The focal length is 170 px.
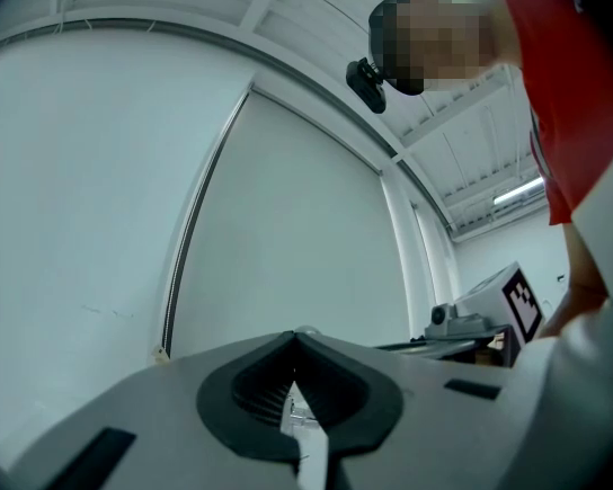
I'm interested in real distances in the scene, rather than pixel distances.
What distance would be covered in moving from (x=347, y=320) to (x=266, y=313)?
417mm

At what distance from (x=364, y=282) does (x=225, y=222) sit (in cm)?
78.3

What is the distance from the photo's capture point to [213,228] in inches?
20.39

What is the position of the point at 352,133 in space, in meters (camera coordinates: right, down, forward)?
(0.429, -1.017, 1.388)

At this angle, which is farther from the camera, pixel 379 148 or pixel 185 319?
pixel 379 148

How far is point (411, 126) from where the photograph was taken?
157.9 centimetres

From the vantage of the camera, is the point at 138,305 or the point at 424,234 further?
the point at 424,234

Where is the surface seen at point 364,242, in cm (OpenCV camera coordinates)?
(37.6, -1.5, 108.2)

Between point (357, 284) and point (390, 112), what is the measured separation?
180.7 cm

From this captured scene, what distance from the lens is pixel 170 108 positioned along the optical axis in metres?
0.383

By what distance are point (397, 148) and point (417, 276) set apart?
137.8 centimetres

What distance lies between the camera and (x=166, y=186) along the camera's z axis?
323 millimetres

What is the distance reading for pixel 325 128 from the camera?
52.63 inches

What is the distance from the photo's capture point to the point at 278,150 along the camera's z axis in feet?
2.861

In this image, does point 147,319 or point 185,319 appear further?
point 185,319

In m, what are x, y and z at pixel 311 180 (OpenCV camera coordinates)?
(0.032, -0.371, 0.950)

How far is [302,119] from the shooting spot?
120.4 cm

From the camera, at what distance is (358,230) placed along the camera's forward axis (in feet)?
3.563

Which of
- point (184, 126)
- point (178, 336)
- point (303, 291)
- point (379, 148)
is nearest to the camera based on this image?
point (178, 336)

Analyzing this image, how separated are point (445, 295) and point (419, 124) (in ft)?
6.757

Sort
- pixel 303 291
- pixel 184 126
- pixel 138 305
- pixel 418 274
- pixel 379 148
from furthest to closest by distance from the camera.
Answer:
pixel 379 148 > pixel 418 274 > pixel 303 291 > pixel 184 126 > pixel 138 305

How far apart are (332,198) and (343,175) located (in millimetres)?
349

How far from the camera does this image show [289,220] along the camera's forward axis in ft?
2.419
